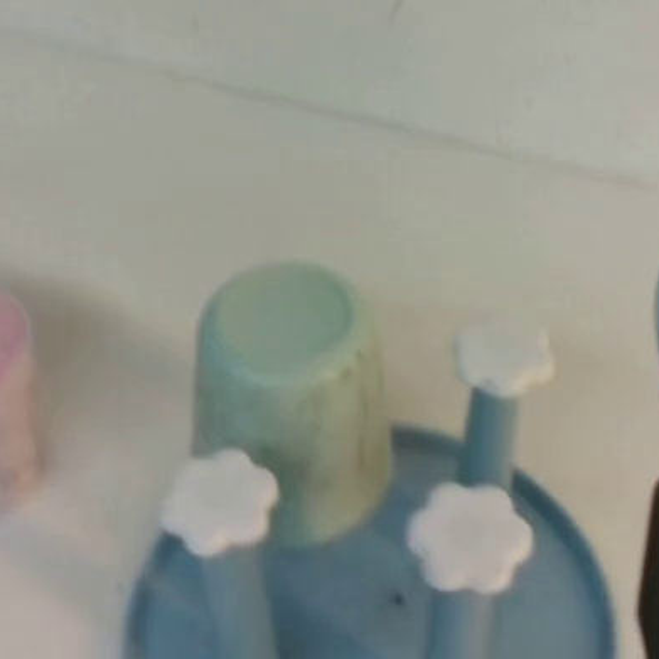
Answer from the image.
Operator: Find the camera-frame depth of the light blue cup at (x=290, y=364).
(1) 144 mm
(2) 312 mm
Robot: 2
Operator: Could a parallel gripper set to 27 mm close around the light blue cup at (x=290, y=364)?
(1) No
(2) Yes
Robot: 1
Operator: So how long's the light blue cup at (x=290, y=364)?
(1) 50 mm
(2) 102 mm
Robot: 2
